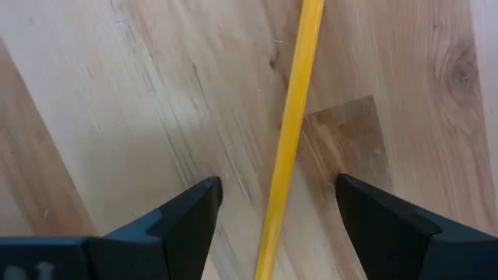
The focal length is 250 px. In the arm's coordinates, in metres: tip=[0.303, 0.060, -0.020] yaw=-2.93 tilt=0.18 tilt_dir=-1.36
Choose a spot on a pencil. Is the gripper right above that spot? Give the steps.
Pencil: at (292, 132)
Going straight down, the gripper lands at: (274, 186)
Error right in the image ≈ 0.005 m
Error up in the image ≈ 0.025 m
Image right, in the arm's axes = (cos(yaw), sin(yaw)) = (cos(-2.93), sin(-2.93)) = (-0.978, -0.210)
Image up, in the arm's axes = (-sin(yaw), cos(yaw)) = (0.210, -0.978)
Move = error right × image right + error up × image up = 0.005 × (-0.978, -0.210) + 0.025 × (0.210, -0.978) = (0.000, -0.025) m
New position = tip + move = (0.303, 0.060) + (0.000, -0.025) = (0.303, 0.035) m
Length of the move = √(0.000² + (-0.025)²) = 0.025 m
Lined up (within 0.02 m)? 0.025 ≥ 0.02, so no
